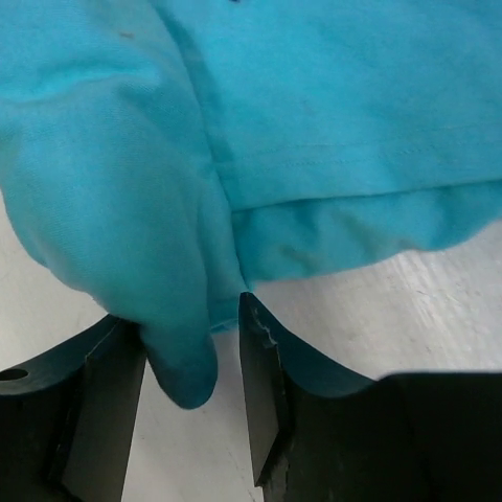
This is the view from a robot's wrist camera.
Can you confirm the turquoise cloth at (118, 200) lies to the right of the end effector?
No.
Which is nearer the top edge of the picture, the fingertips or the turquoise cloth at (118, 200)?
The turquoise cloth at (118, 200).
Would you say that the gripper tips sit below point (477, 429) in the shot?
No.
